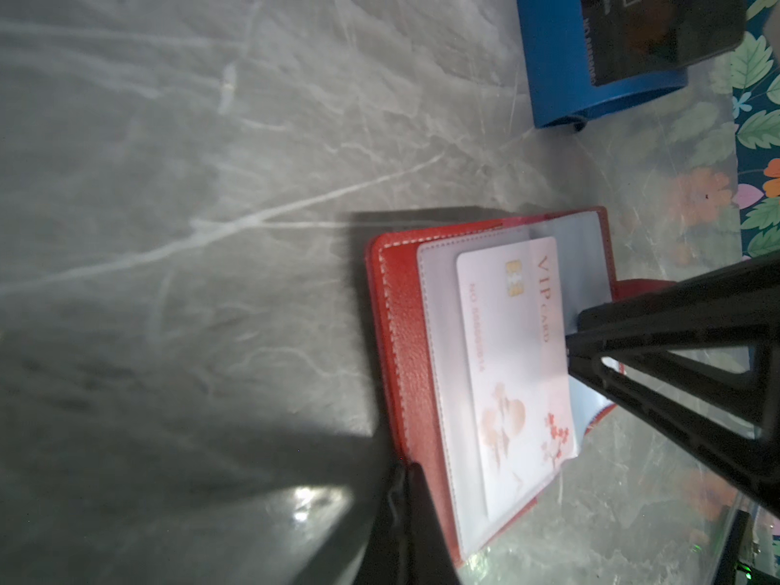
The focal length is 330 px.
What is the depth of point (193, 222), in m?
0.07
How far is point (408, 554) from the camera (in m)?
0.06
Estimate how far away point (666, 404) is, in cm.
11.1
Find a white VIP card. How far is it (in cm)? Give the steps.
Location: (510, 279)
Opposite edges: (505, 245), (534, 494)
Size in the image = sqrt((534 - 505)^2 + (494 - 245)^2) = 251 px
Physical size: about 9.0 cm
Distance = focal length * physical size / size in the image = 330 * 9.0 / 251 = 11.8 cm
